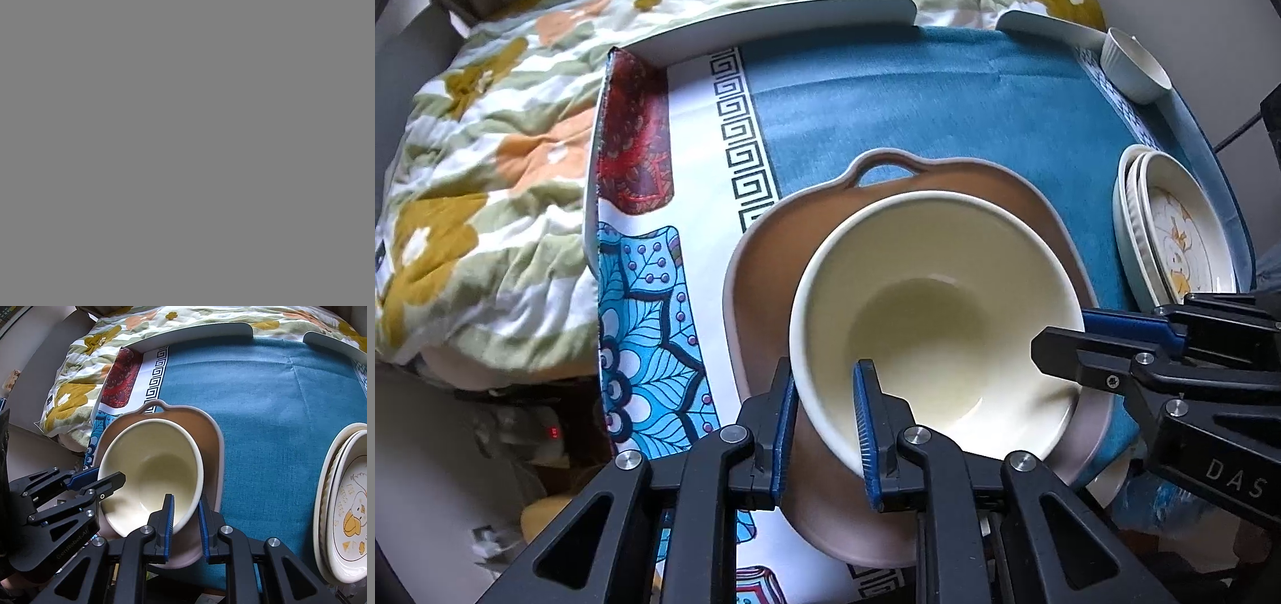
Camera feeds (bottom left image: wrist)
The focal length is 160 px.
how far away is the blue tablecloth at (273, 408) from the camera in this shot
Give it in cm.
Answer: 16.8
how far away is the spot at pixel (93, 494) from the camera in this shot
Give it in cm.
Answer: 11.2
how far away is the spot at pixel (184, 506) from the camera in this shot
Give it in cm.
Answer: 13.2
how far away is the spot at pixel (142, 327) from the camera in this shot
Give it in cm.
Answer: 64.2
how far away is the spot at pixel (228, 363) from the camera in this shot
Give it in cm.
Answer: 20.8
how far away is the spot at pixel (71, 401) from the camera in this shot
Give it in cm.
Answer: 51.9
